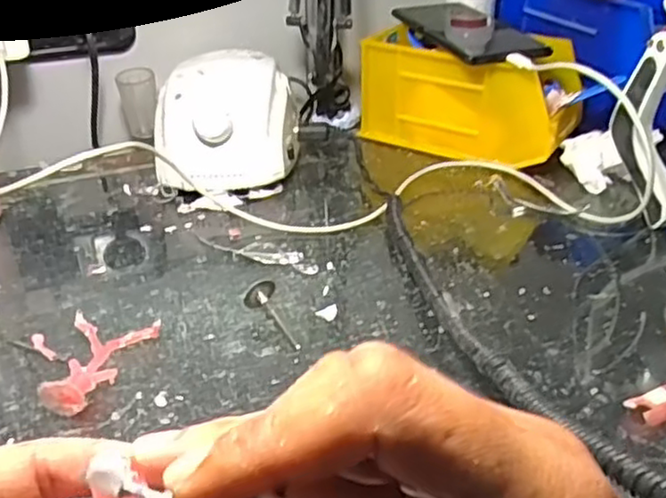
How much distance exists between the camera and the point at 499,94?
54.6 cm

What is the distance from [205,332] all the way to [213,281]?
0.05 m

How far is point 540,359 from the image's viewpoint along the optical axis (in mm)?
372

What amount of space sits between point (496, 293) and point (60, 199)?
0.33m

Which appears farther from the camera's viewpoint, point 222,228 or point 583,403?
point 222,228

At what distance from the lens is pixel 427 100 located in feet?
1.90

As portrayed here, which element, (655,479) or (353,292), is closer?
(655,479)

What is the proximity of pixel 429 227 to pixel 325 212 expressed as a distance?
7.7cm

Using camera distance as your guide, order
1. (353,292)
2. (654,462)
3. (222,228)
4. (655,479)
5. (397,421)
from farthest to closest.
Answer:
(222,228)
(353,292)
(654,462)
(655,479)
(397,421)

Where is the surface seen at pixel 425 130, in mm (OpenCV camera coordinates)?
(78, -101, 598)

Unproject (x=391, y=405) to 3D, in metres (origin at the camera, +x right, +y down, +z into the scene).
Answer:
(0.011, 0.029, 0.128)

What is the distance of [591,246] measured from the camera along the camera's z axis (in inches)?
19.16

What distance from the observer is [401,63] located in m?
0.57

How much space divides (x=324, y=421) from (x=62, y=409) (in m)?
0.24

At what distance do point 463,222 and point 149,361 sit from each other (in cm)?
24.2

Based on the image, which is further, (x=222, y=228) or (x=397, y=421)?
(x=222, y=228)

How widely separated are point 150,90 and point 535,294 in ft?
1.14

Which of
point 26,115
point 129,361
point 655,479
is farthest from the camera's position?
point 26,115

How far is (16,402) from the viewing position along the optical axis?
0.34 meters

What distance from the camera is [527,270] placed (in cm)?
44.8

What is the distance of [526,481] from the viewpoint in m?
0.13

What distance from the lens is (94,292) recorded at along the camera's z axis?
1.384 ft

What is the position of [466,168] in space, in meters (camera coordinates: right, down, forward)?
(0.109, -0.066, 0.574)
